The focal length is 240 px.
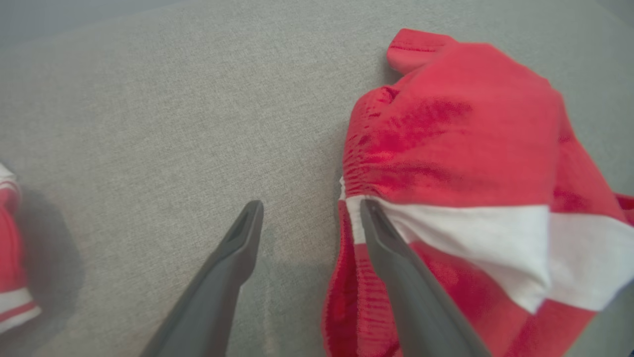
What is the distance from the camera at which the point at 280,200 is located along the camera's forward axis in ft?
0.50

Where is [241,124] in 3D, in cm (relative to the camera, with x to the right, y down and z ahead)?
(-5.3, -4.6, 17.0)

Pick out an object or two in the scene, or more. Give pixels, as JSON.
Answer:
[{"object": "garment", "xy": [461, 148]}]

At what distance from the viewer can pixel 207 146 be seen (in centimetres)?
16.0

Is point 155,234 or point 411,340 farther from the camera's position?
point 155,234

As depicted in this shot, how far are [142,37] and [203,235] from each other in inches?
7.33

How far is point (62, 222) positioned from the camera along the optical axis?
0.13 m

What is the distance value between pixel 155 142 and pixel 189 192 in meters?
0.04

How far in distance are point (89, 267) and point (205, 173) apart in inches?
3.06

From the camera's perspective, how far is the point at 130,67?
0.594 ft

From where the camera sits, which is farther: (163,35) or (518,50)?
(518,50)

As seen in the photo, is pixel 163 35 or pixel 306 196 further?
pixel 163 35

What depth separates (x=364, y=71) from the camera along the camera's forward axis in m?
0.21

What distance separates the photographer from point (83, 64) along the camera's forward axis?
0.18m

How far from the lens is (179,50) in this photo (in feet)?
0.64

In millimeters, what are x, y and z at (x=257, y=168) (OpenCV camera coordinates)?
(-39, -14, 159)

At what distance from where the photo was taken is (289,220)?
149 mm

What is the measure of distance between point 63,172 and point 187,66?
0.11 m
